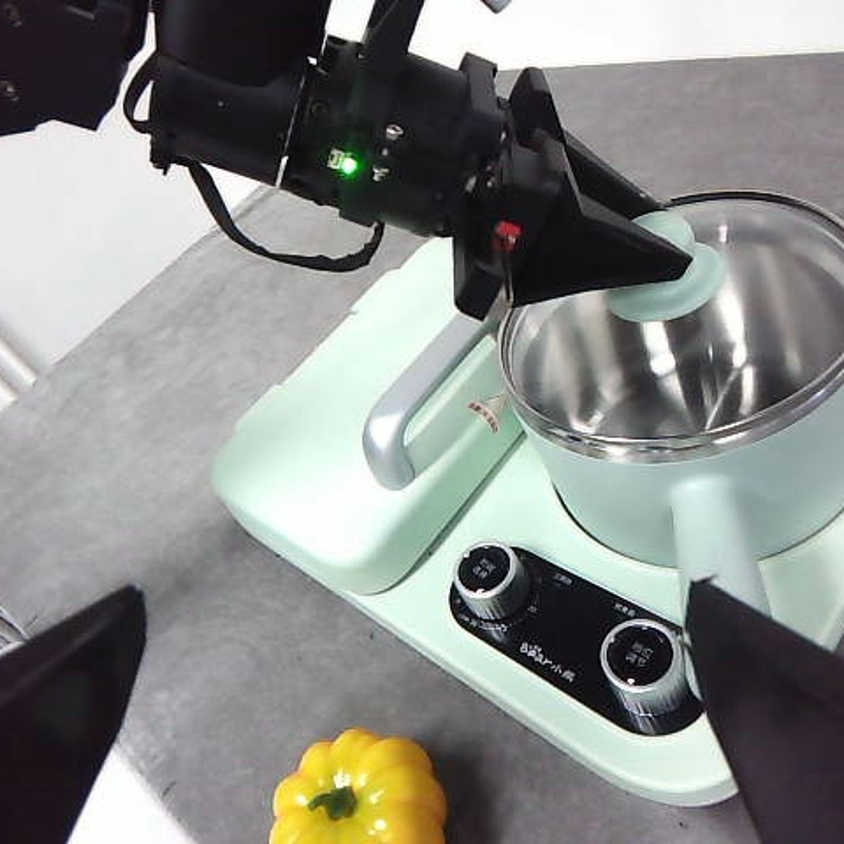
1. How far off is the pumpkin from the fingertips in each gripper direction?
That's 1.0 inches to the left, 8.4 inches down and 6.6 inches forward.
2. My fingers vs the pot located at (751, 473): how far apart, left to right?
My estimate is 5.2 inches to the right.
3. How much more forward travel do the fingers need to be level with the pot?
7.1 inches.
